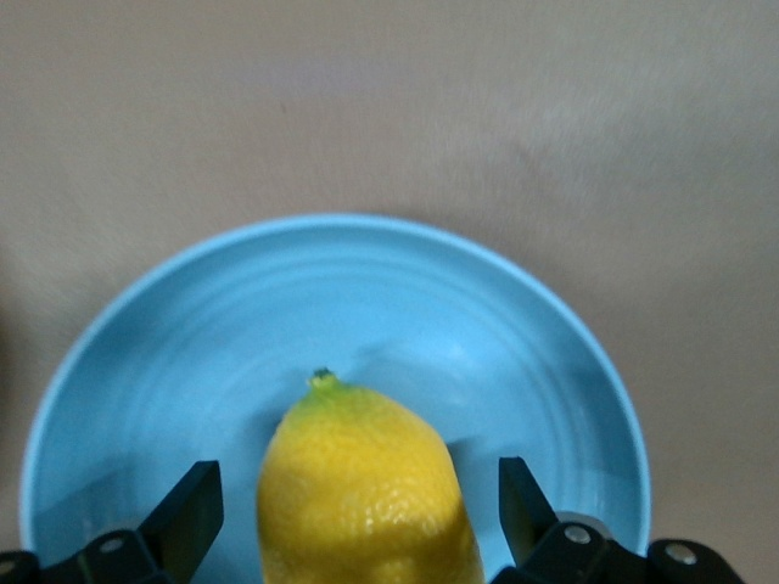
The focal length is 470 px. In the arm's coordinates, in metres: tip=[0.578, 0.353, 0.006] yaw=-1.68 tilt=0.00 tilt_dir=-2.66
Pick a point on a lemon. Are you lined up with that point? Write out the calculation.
Lemon: at (365, 499)
Where the gripper would land: (361, 465)
Offset right in the image ~ 0.004 m
Offset up in the image ~ 0.011 m, ignoring height (the point only appears below the landing spot because of the viewpoint)
Image right, in the arm's axes = (cos(yaw), sin(yaw)) = (cos(-1.68), sin(-1.68)) = (-0.109, -0.994)
Image up, in the arm's axes = (-sin(yaw), cos(yaw)) = (0.994, -0.109)
Move = offset right * image right + offset up * image up = 0.004 * (-0.109, -0.994) + 0.011 * (0.994, -0.109) = (0.010, -0.005) m
Goal = tip + move = (0.578, 0.353) + (0.010, -0.005) = (0.588, 0.348) m
Length of the move = sqrt(0.010**2 + (-0.005)**2) = 0.011 m
Lined up (within 0.02 m)? 0.011 < 0.02, so yes
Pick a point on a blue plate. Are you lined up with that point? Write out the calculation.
Blue plate: at (365, 292)
Where the gripper would land: (361, 465)
Offset right in the image ~ 0.002 m
Offset up in the image ~ 0.061 m
Image right, in the arm's axes = (cos(yaw), sin(yaw)) = (cos(-1.68), sin(-1.68)) = (-0.109, -0.994)
Image up, in the arm's axes = (-sin(yaw), cos(yaw)) = (0.994, -0.109)
Move = offset right * image right + offset up * image up = 0.002 * (-0.109, -0.994) + 0.061 * (0.994, -0.109) = (0.060, -0.009) m
Goal = tip + move = (0.578, 0.353) + (0.060, -0.009) = (0.638, 0.344) m
Length of the move = sqrt(0.060**2 + (-0.009)**2) = 0.061 m
Lined up (within 0.02 m)? 0.061 >= 0.02, so no
